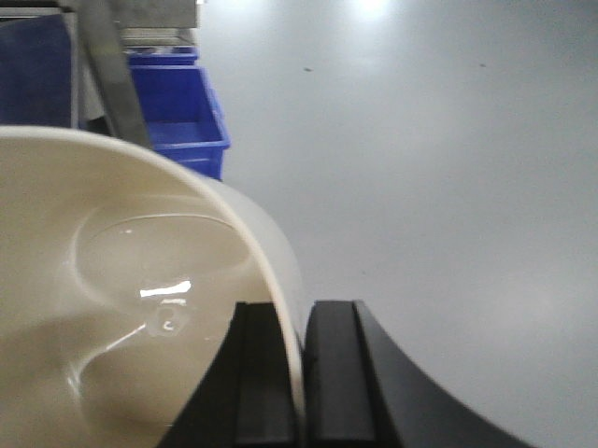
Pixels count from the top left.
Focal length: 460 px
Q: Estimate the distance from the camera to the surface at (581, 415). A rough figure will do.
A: About 1007 millimeters
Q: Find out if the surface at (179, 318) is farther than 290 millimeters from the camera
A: No
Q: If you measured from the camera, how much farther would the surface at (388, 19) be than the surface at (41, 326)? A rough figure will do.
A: About 2009 millimeters
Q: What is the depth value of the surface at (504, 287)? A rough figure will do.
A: About 1217 millimeters
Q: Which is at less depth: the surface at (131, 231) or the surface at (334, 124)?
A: The surface at (131, 231)
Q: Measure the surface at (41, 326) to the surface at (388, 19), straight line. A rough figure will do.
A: About 2274 millimeters
